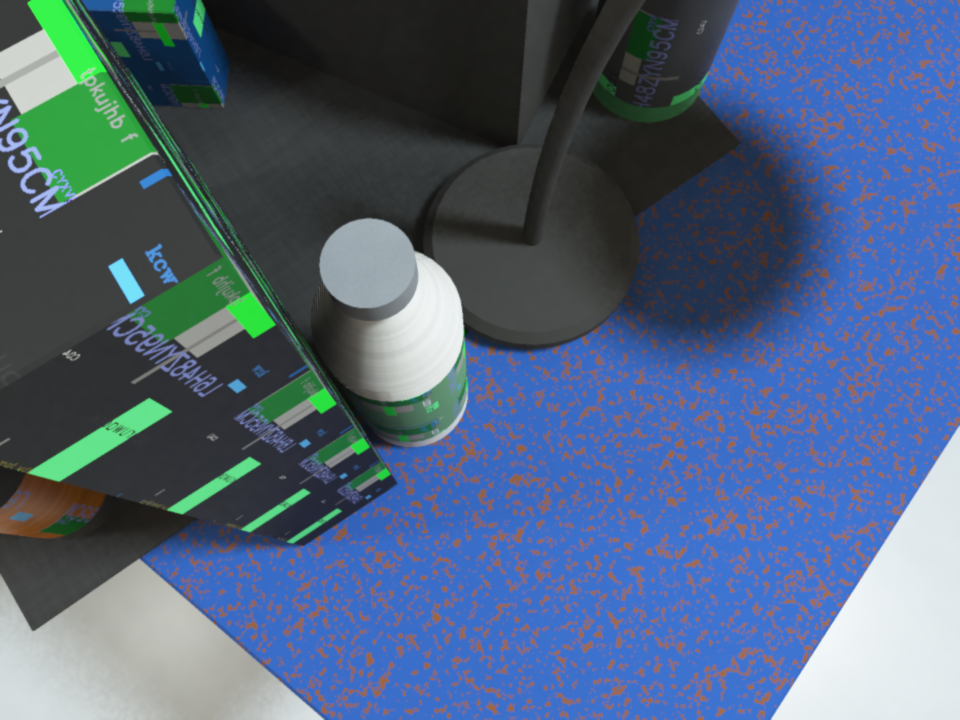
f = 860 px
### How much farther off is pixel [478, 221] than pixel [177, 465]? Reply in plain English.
The difference in camera distance, pixel [478, 221] minus pixel [177, 465], is 234 mm.

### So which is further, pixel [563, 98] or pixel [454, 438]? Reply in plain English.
Comparing pixel [563, 98] with pixel [454, 438], the object at greater depth is pixel [454, 438].

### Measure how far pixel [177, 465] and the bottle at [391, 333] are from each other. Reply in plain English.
Measured in 3D, the distance from pixel [177, 465] to the bottle at [391, 333] is 96 mm.

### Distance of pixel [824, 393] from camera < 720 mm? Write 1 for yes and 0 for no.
1

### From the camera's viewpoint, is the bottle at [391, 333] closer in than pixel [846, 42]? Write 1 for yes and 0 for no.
1

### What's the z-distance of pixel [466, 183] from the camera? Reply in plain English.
From the viewpoint of this photo, pixel [466, 183] is 451 mm away.

